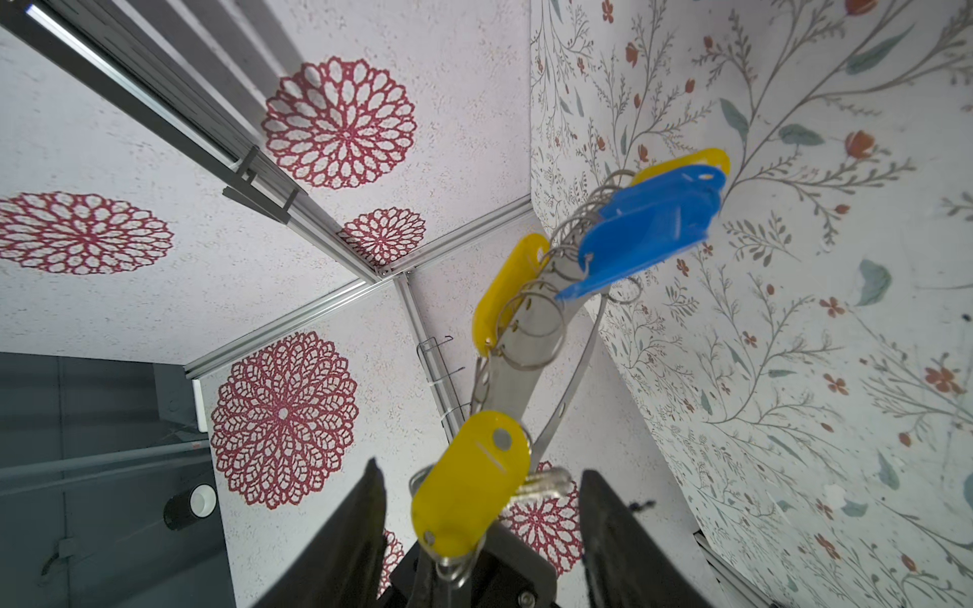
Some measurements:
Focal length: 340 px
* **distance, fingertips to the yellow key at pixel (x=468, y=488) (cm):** 0.5
